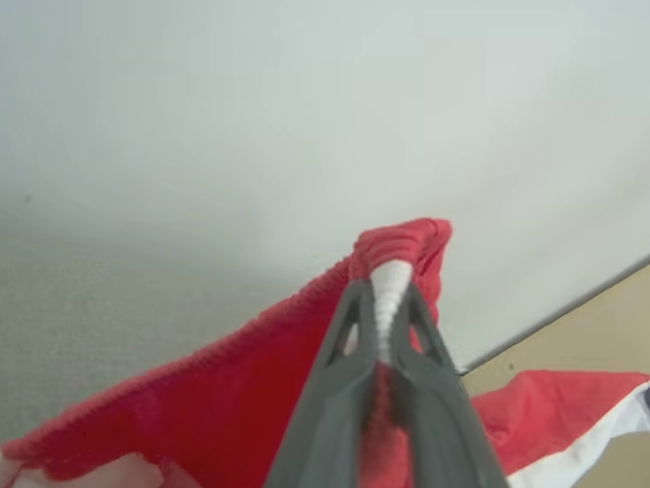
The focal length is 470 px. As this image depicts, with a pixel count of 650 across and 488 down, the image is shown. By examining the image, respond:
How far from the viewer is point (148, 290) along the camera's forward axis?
431 millimetres

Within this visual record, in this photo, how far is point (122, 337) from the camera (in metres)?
0.368

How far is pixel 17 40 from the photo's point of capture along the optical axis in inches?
16.06

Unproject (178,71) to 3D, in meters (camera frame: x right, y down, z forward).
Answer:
(-0.134, -0.159, 0.455)

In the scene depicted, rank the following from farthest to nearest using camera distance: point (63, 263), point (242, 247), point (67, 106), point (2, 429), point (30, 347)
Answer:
point (242, 247) → point (67, 106) → point (63, 263) → point (30, 347) → point (2, 429)

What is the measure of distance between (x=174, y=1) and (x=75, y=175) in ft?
0.715

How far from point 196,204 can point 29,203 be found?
17.1 centimetres

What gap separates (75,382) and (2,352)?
4.5 cm

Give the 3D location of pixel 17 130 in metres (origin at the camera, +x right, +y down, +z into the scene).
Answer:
(-0.284, -0.105, 0.459)

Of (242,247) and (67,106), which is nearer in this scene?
(67,106)

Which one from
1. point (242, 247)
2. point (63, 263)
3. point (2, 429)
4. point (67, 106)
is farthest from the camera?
point (242, 247)

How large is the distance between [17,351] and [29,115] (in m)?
0.253

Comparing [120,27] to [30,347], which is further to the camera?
[120,27]

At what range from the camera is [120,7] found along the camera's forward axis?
1.345 ft

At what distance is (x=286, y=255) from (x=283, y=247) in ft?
0.071

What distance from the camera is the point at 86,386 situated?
315 mm

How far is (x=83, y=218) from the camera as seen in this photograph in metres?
0.555

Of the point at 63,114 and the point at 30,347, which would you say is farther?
the point at 63,114

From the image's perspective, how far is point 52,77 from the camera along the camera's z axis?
17.21 inches

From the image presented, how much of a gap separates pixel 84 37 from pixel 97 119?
0.264 feet

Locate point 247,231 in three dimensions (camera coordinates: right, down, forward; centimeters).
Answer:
(-10.0, -1.6, 62.8)

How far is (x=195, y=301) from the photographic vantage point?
0.461 m

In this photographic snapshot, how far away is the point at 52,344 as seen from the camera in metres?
0.320
